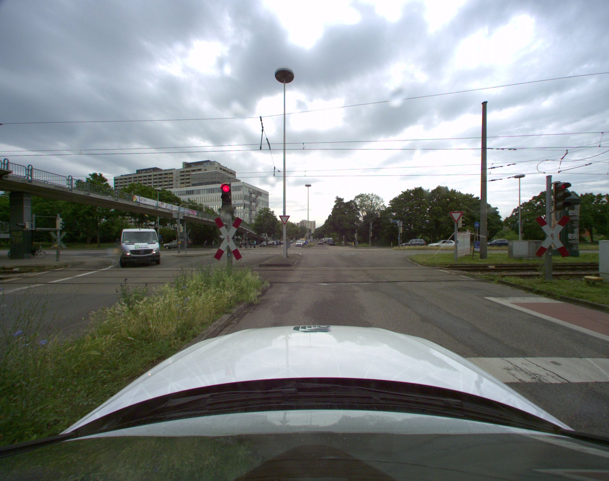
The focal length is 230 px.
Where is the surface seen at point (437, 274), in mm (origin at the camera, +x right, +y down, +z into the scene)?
(5703, 1527, 10061)

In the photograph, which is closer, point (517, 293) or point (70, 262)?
point (517, 293)

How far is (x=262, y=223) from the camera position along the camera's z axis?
50.5m

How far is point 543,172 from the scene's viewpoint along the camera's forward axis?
12705 millimetres

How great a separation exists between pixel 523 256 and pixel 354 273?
44.3 ft

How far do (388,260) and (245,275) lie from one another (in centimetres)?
1173

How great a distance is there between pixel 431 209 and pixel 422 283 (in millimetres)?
50034

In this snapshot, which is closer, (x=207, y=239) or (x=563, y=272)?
(x=563, y=272)

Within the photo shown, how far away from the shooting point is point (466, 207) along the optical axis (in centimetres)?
5087

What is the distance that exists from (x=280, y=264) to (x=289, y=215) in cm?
488

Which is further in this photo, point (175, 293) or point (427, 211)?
point (427, 211)

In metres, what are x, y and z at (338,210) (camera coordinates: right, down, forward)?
(8.63, -8.33, 67.03)

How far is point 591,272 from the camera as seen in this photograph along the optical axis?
794 cm

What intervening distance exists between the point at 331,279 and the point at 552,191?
69.2 meters

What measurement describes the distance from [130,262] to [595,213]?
84.7m

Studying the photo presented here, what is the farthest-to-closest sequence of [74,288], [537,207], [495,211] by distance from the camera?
1. [537,207]
2. [495,211]
3. [74,288]

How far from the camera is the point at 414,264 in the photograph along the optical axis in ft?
46.0

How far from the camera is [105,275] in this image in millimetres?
10218

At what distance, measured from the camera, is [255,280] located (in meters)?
6.85

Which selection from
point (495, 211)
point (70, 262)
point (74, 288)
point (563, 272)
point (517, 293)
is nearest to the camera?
point (517, 293)

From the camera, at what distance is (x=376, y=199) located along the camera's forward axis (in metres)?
67.0

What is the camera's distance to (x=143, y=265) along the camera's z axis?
14.0 meters

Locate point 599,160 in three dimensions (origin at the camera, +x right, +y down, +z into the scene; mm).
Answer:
(14654, -3888, 11469)
